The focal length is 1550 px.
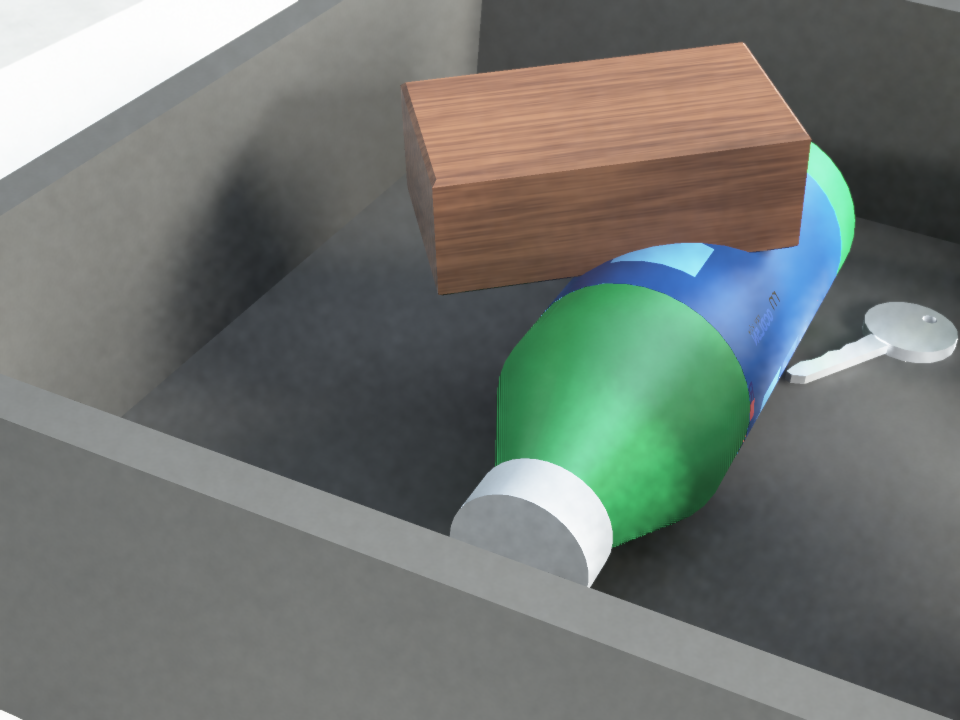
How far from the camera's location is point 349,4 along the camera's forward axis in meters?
0.426

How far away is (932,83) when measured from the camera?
0.461 meters

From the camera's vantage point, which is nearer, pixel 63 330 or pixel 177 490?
pixel 177 490

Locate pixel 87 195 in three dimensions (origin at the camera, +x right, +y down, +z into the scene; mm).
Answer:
(-86, -36, 340)

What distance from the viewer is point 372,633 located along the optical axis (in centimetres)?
24.5

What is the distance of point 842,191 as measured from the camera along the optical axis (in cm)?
41.2

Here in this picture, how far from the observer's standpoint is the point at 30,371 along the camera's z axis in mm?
339

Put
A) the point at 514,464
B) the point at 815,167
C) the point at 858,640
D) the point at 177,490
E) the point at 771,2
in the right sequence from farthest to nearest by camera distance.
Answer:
the point at 771,2 → the point at 815,167 → the point at 858,640 → the point at 514,464 → the point at 177,490

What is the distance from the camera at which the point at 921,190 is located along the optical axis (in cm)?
47.9

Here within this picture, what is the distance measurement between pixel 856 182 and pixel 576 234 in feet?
0.552

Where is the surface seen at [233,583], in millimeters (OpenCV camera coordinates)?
(-40, 37, 254)

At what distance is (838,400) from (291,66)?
0.168 meters

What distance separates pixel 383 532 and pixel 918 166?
0.291 metres

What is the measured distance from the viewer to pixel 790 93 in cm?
48.2

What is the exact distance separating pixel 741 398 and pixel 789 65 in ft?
0.571

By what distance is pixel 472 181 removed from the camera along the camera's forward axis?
1.108 ft

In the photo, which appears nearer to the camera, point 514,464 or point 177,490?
point 177,490
